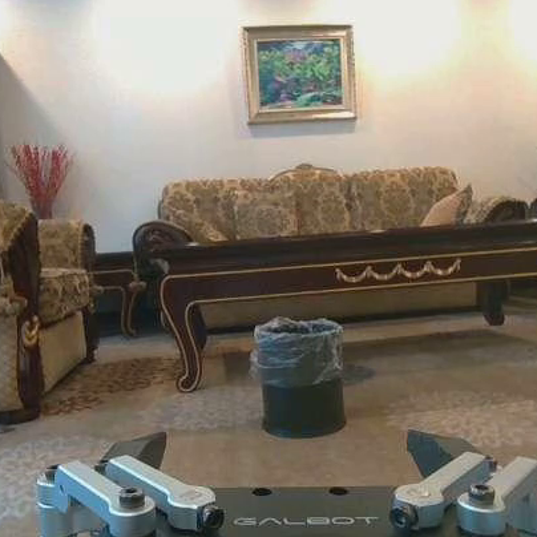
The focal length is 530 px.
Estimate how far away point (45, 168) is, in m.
3.604
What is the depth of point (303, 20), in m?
3.733
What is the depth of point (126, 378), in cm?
213.5
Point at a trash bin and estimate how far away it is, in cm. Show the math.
Position in the image: (295, 358)
Edge pixels: (260, 379), (341, 375)
Size in the image = √((341 - 260)² + (379 - 375)²) = 81 px
Physical size ≈ 20.6 cm
Depth = focal length × physical size / size in the image = 530 × 20.6 / 81 = 134.8 cm
